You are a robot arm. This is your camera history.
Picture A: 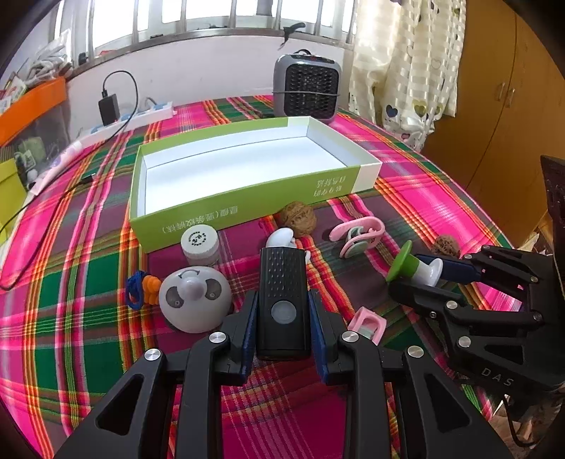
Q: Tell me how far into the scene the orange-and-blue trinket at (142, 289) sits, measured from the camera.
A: 4.4 in
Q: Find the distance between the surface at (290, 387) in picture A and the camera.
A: 4.0 in
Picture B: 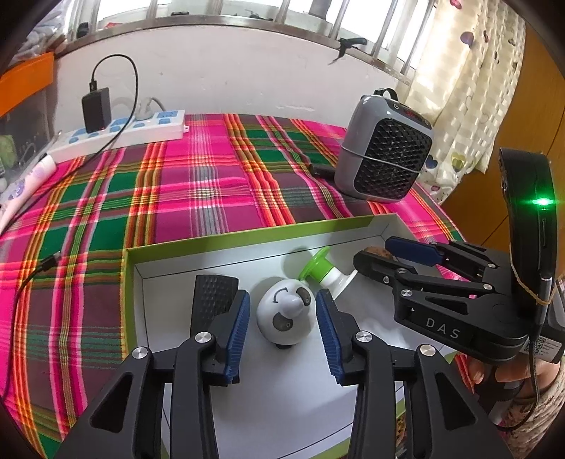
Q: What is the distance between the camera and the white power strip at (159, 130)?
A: 9.7 in
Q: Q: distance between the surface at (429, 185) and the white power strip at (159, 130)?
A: 32.2 in
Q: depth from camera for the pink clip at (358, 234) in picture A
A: 6.5 in
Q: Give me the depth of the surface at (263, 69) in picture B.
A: 14.6 in
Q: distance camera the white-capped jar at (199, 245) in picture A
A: 5.5 in
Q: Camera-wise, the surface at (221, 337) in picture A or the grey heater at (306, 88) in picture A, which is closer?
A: The surface at (221, 337) in picture A
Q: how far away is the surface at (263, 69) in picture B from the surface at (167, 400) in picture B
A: 21.6 in
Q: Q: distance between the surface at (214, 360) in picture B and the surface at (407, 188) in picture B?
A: 11.3 in
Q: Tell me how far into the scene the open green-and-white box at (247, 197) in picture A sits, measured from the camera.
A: 6.3 in
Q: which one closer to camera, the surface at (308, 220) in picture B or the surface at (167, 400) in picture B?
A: The surface at (167, 400) in picture B
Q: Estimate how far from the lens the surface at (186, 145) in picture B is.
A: 10.4 in
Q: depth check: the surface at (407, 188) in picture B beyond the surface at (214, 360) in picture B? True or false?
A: True
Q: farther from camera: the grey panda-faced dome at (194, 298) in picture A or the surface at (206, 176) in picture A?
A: The surface at (206, 176) in picture A
